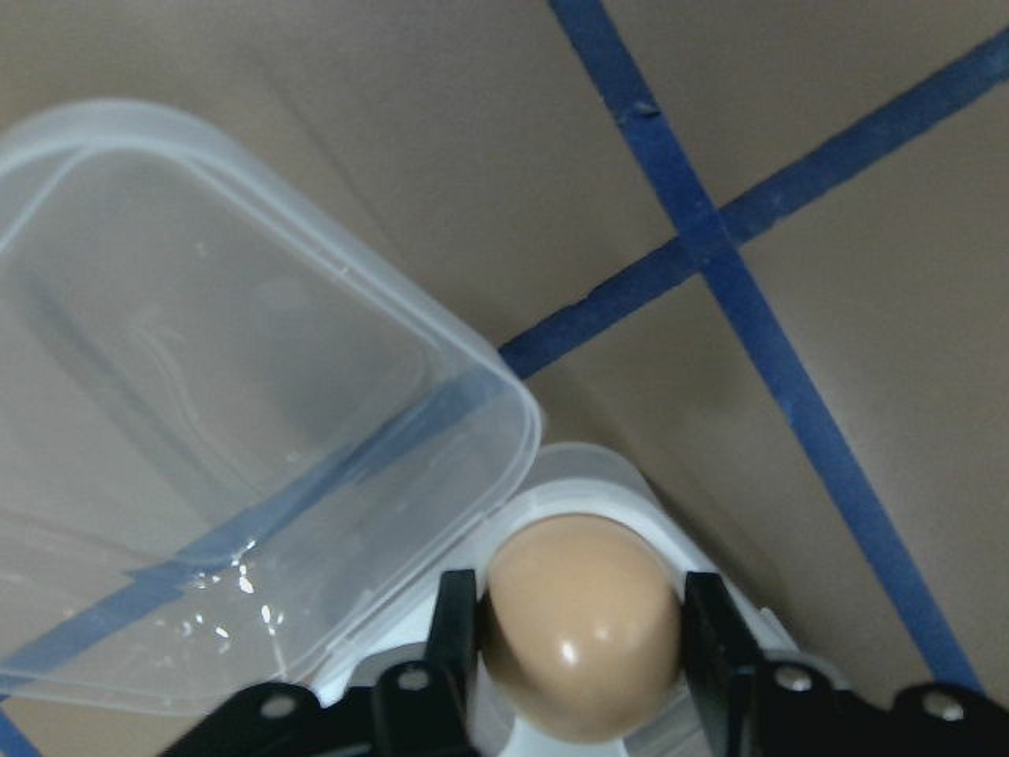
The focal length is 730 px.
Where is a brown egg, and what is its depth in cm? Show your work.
Pixel: (584, 606)
Edges: (486, 628), (678, 628)
Apparent size = 678 − 486 = 192 px
Physical size ≈ 3.6 cm
Distance = focal length × physical size / apparent size = 730 × 3.6 / 192 = 13.7 cm
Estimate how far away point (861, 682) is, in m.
0.196
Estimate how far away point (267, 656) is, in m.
0.197
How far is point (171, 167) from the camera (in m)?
0.165
